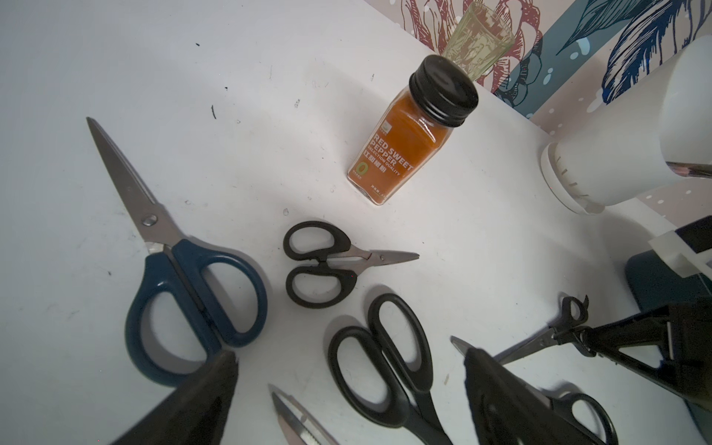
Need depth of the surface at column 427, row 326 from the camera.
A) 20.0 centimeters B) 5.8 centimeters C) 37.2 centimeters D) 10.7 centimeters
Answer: A) 20.0 centimeters
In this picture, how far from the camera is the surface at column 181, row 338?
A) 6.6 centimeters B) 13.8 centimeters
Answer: B) 13.8 centimeters
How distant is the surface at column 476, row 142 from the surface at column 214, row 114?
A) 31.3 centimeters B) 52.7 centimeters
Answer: A) 31.3 centimeters
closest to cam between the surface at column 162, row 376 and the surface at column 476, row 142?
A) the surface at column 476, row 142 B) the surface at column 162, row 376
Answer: B) the surface at column 162, row 376
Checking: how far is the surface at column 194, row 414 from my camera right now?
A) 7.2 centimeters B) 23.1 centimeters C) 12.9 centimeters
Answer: A) 7.2 centimeters
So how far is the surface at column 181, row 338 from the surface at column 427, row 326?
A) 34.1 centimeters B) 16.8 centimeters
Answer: B) 16.8 centimeters
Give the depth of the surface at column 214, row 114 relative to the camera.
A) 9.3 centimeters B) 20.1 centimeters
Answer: B) 20.1 centimeters
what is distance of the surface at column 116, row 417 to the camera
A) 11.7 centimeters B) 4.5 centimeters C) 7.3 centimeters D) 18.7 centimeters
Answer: A) 11.7 centimeters
